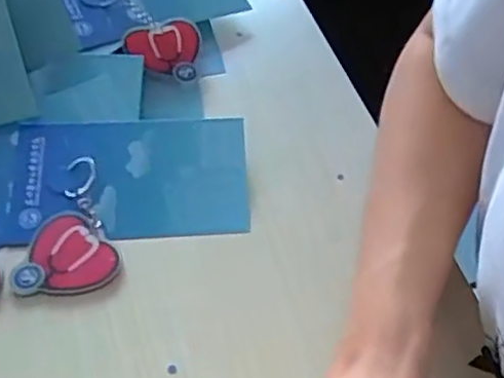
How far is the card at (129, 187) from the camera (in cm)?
41.3
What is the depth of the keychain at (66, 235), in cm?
38.6
